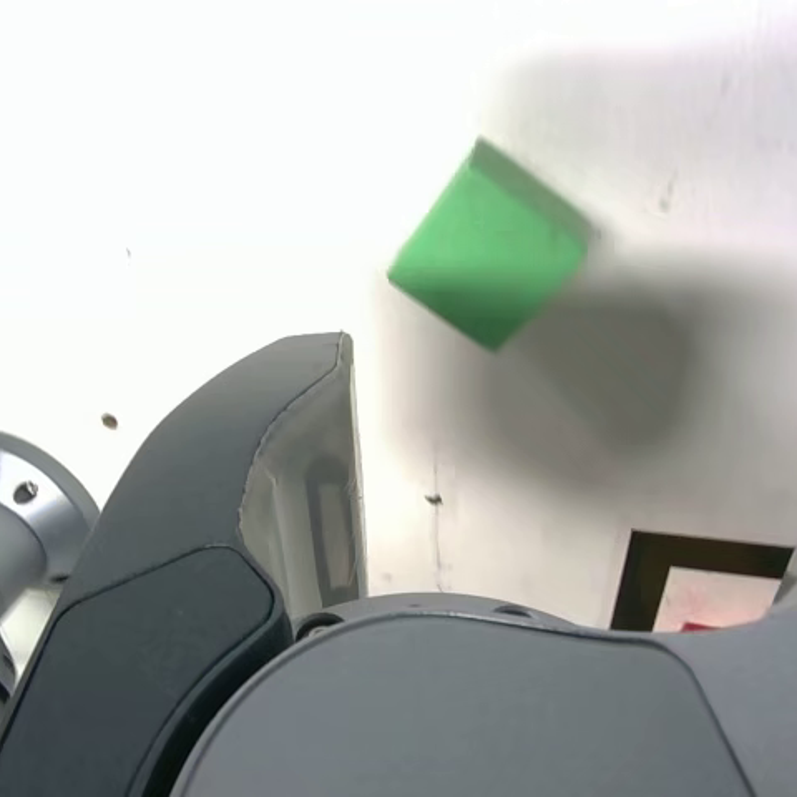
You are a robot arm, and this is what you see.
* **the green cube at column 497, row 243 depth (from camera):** 17.5 cm
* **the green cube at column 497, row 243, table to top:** 4.0 cm
